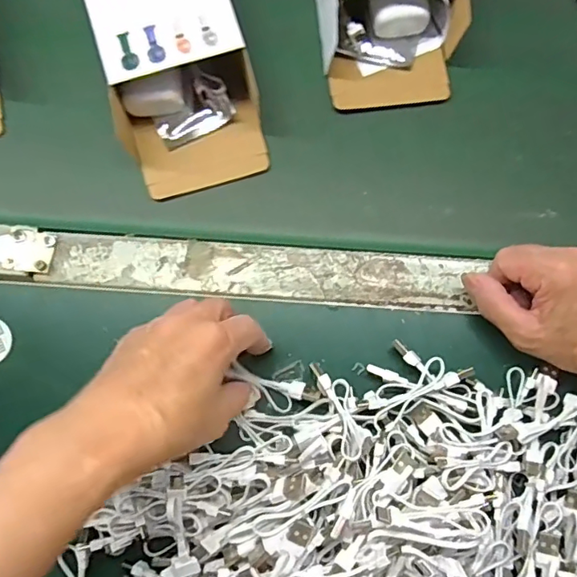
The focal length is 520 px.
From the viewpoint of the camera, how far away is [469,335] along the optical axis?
0.354 metres

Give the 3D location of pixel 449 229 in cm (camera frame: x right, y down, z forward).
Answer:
(12.5, -4.4, 38.8)

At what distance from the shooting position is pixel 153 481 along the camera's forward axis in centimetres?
31.0

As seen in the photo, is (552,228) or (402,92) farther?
(402,92)

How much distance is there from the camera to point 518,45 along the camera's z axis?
42.8 cm

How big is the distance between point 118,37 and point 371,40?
0.635 feet

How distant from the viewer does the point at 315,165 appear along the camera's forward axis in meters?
0.420

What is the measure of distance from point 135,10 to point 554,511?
44.4 centimetres

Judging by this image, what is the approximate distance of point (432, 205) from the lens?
39.8 cm

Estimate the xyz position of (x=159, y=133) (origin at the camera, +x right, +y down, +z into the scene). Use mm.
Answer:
(-97, -118, 429)

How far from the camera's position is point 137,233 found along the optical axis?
41.1 centimetres

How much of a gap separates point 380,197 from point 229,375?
17.8cm

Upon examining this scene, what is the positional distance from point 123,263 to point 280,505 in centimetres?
21.3

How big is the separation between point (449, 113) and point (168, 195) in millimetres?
231

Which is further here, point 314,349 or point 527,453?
point 314,349

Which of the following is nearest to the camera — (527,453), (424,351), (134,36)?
(527,453)

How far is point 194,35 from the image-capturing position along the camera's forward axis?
15.40 inches

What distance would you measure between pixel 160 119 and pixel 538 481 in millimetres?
381

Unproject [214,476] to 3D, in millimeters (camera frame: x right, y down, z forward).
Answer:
(-42, 113, 308)

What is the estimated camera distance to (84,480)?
9.04 inches

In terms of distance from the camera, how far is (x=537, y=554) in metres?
0.291

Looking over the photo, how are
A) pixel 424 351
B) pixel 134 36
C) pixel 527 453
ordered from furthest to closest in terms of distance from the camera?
1. pixel 134 36
2. pixel 424 351
3. pixel 527 453

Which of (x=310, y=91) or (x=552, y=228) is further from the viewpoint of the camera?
(x=310, y=91)
